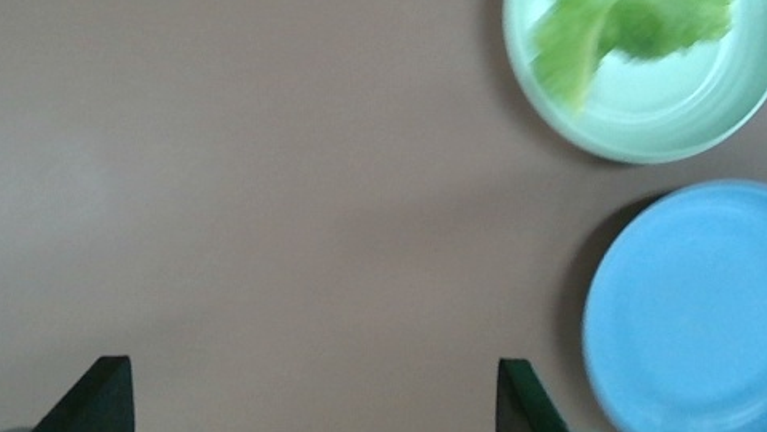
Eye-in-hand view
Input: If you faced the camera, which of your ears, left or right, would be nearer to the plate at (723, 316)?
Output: Left
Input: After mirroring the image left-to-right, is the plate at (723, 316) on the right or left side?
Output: Left
